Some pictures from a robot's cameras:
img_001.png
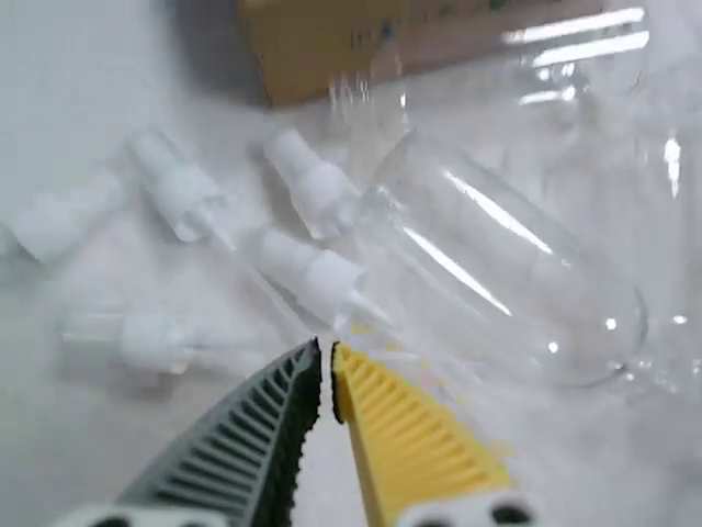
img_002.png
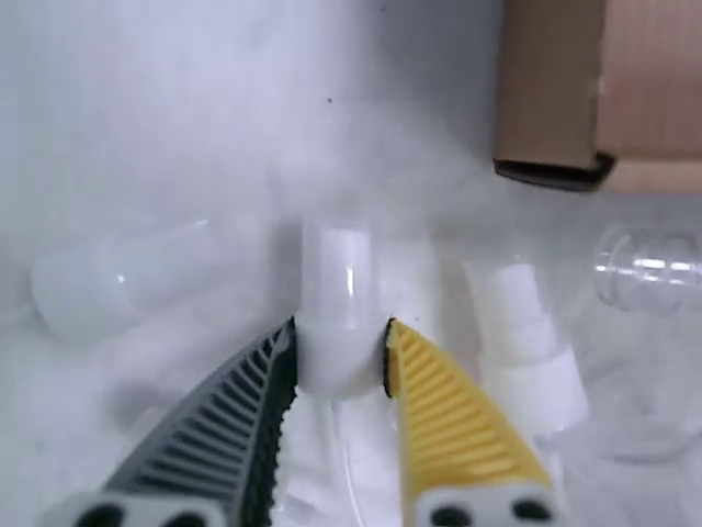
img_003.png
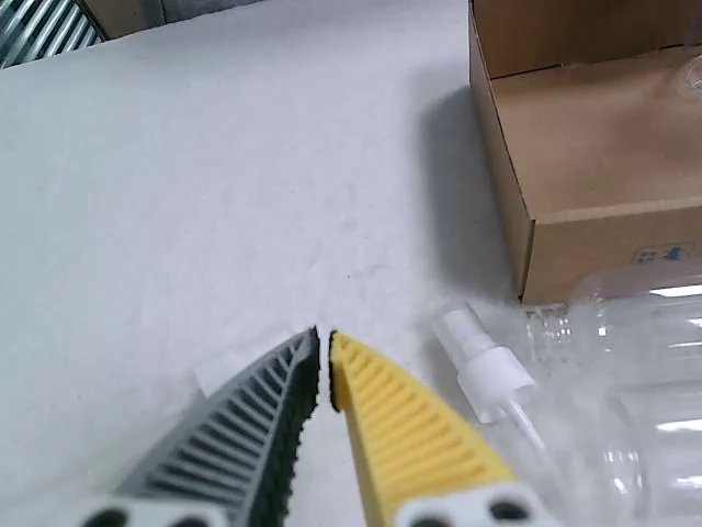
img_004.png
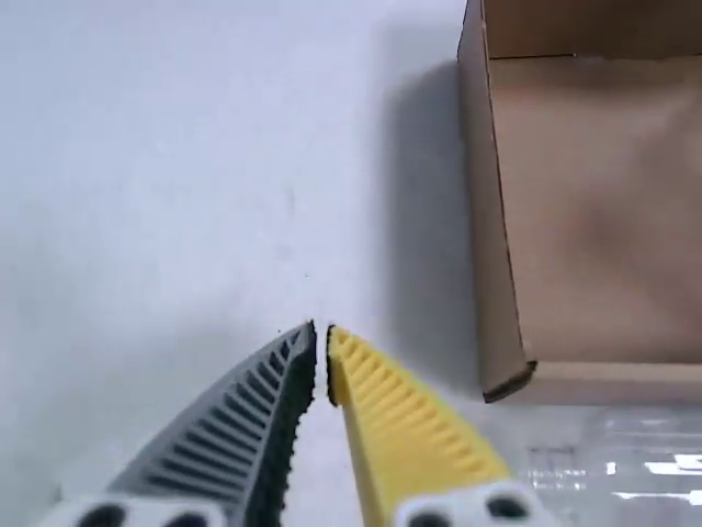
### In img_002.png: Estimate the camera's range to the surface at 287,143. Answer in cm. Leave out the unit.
12.5

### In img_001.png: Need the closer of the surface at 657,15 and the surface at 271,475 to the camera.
surface at 271,475

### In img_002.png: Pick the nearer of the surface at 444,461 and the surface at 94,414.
surface at 444,461

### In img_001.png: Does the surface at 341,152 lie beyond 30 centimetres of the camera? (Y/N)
N

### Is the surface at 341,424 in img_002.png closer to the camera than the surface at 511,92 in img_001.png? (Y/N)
Y

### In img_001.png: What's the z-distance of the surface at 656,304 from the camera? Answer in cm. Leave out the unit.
19.1

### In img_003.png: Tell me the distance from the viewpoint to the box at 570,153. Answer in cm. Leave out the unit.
22.9

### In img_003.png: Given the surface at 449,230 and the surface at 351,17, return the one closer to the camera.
surface at 449,230

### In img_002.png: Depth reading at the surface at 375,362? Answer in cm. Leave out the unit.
12.0

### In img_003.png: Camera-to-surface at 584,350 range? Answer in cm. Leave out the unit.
17.5

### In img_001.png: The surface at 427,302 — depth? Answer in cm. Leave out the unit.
19.1

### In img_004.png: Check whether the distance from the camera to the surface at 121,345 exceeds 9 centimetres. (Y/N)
Y

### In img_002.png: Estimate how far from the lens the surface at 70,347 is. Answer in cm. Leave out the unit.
13.6

